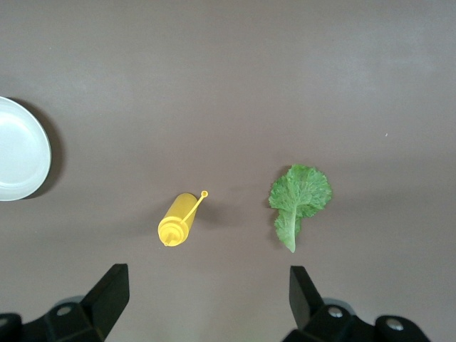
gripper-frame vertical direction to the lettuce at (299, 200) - down
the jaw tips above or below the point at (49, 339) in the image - above
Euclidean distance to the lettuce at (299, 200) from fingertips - 15.9 in
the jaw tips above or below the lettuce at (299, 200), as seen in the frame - below
